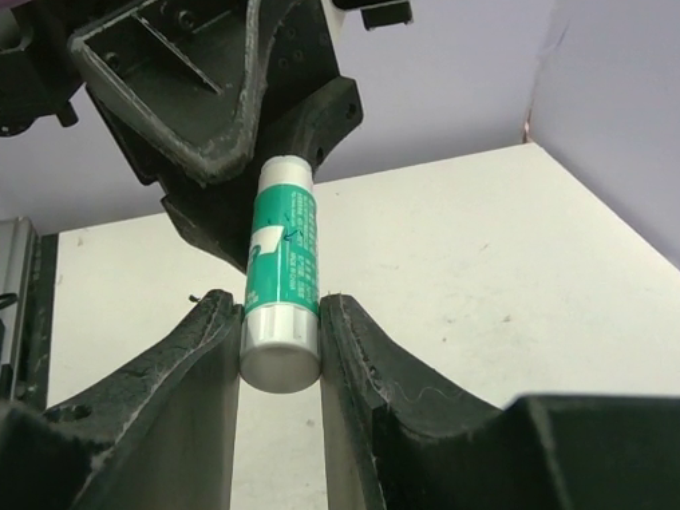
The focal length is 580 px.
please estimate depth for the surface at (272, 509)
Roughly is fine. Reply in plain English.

The camera is 475 millimetres from the surface at (272, 509).

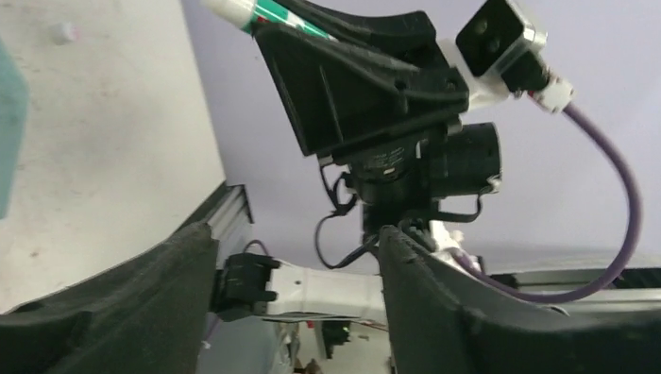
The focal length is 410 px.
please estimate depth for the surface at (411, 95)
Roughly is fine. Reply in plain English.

The camera is 223 millimetres from the surface at (411, 95).

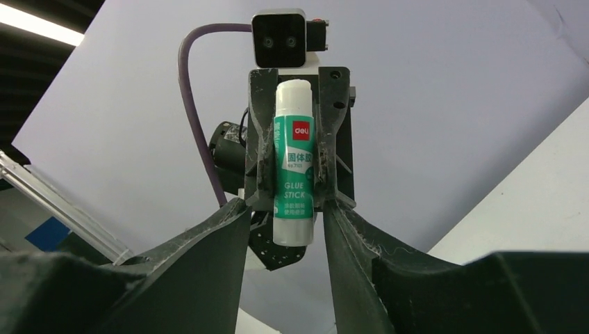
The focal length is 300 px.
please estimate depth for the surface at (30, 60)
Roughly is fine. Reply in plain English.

The camera is 1957 millimetres from the surface at (30, 60).

